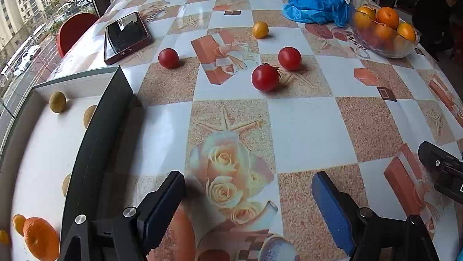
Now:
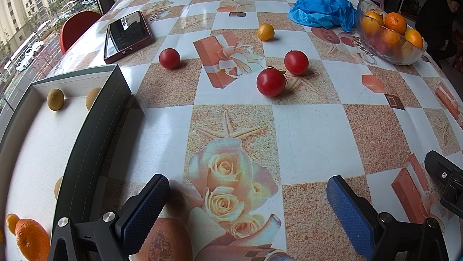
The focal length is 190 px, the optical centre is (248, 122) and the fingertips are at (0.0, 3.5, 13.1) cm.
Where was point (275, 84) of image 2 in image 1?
[269, 80]
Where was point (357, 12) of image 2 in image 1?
[349, 7]
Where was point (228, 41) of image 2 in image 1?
[224, 39]
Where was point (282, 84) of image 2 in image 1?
[276, 80]
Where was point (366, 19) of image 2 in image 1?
[358, 14]
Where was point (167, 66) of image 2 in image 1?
[166, 65]
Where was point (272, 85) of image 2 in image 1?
[267, 80]
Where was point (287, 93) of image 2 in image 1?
[281, 88]
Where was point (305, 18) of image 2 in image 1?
[298, 15]
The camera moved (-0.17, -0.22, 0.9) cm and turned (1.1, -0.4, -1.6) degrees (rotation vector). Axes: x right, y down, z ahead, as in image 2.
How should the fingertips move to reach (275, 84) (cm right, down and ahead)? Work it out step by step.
Match in image 1: (269, 80)
Lens distortion: small
With the camera's turn undone = (269, 80) rotated by (-1.1, 0.4, 1.6) degrees = (271, 84)
Disparity in x = 271 - 275 = -4 px, too small to triangulate
Estimated depth ~ 14.5 cm
Right of the camera = (x - centre x) * depth / focal length = (275 - 248) * 14.5 / 190 = 2.1 cm
Down from the camera = (y - centre y) * depth / focal length = (84 - 122) * 14.5 / 190 = -2.9 cm
From the fingertips = (right, down, depth) - fingertips = (2.1, -2.9, 14.5) - (0.0, 3.5, 13.1) = (2.1, -6.4, 1.4) cm
If I closed now, would that point be between the fingertips? no
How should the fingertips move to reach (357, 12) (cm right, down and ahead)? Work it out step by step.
Match in image 1: (349, 7)
Lens distortion: too large to triangulate
Estimated depth ~ 20.8 cm
Right of the camera ~ 15.9 cm
Down from the camera ~ -16.0 cm
From the fingertips = (right, down, depth) - fingertips = (15.9, -16.0, 20.8) - (0.0, 3.5, 13.1) = (15.9, -19.5, 7.7) cm
If I closed now, would that point be between the fingertips? no
